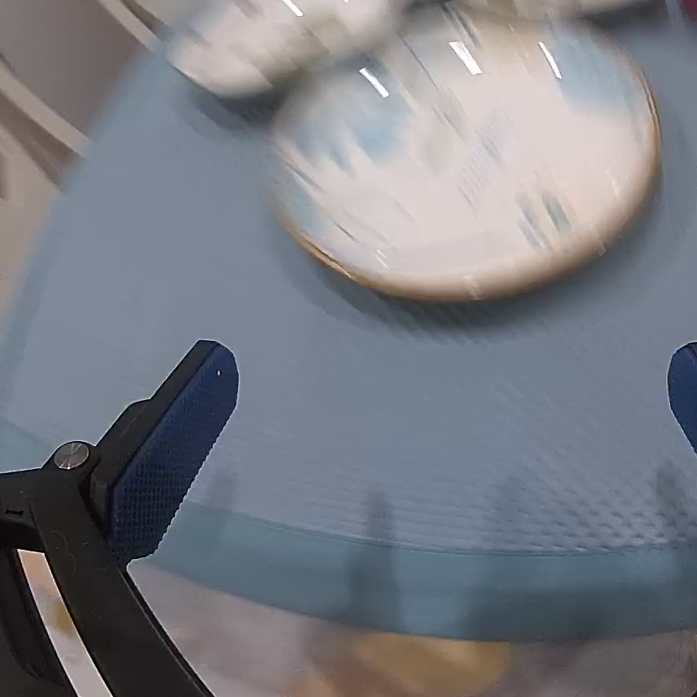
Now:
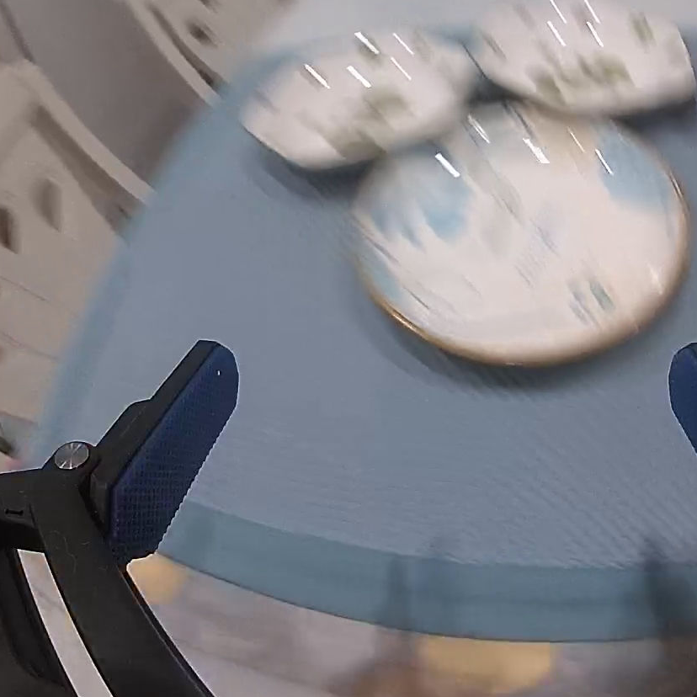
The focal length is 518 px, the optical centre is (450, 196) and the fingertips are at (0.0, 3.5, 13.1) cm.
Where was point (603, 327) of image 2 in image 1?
[557, 250]
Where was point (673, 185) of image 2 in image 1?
[640, 86]
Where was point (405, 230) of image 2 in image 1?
[332, 154]
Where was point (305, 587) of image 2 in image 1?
[245, 576]
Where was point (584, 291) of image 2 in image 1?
[536, 208]
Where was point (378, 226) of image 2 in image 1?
[301, 150]
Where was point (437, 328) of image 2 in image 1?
[363, 263]
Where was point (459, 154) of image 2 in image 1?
[394, 67]
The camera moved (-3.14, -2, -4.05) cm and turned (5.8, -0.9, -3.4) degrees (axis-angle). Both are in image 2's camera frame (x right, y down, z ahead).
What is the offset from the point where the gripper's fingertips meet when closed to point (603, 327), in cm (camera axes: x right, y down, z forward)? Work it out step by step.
Match in image 1: (557, 250)
Lens distortion: too large to triangulate
Estimated depth ≈ 24.3 cm
Right of the camera ≈ 7.6 cm
Down from the camera ≈ 6.5 cm
Offset = (right, down, depth) − fingertips = (7.6, 6.5, 24.3) − (0.0, 3.5, 13.1) = (7.6, 3.0, 11.2) cm
Would closing now pinch that exact spot? no
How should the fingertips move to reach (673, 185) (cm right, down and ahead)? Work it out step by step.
Match in image 1: (640, 86)
Lens distortion: too large to triangulate
Estimated depth ≈ 29.1 cm
Right of the camera ≈ 13.4 cm
Down from the camera ≈ -0.7 cm
Offset = (right, down, depth) − fingertips = (13.4, -0.7, 29.1) − (0.0, 3.5, 13.1) = (13.4, -4.2, 16.0) cm
Would closing now pinch that exact spot? no
